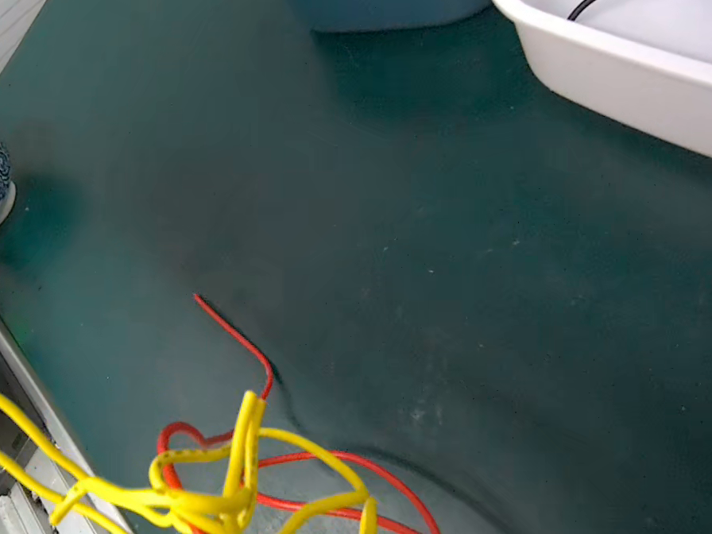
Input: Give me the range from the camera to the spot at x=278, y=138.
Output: The camera sees the spot at x=278, y=138 at a depth of 341 millimetres.
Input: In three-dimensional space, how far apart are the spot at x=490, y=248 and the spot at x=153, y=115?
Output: The distance of the spot at x=490, y=248 from the spot at x=153, y=115 is about 276 millimetres.
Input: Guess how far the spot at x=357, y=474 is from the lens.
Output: From where the picture was taken, the spot at x=357, y=474 is about 247 millimetres away.
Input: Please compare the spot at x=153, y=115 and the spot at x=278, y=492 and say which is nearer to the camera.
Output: Looking at the spot at x=153, y=115 and the spot at x=278, y=492, the camera sits closer to the spot at x=278, y=492.
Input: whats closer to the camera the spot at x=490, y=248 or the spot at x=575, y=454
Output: Between the spot at x=490, y=248 and the spot at x=575, y=454, the lens is nearest to the spot at x=575, y=454.
